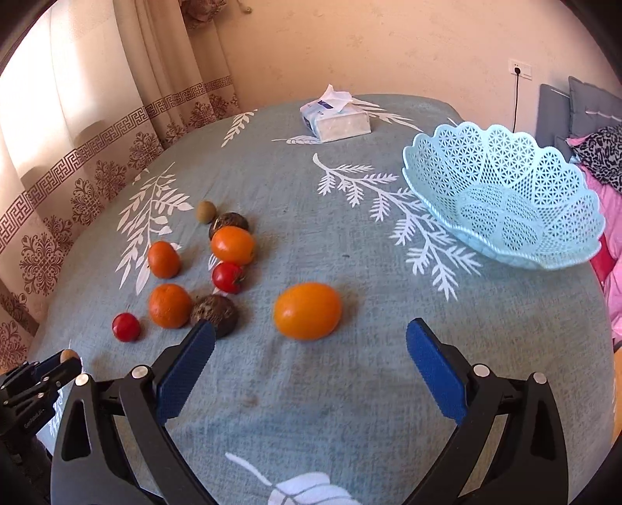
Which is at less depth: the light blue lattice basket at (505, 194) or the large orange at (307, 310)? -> The large orange
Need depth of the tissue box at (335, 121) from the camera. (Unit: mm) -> Approx. 334 millimeters
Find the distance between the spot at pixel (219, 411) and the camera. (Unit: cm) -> Approx. 12.3 centimeters
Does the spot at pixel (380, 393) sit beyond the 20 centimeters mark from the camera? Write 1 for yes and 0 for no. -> 0
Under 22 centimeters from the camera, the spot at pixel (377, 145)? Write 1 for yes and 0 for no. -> 0
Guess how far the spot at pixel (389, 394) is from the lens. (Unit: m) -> Approx. 0.116 meters
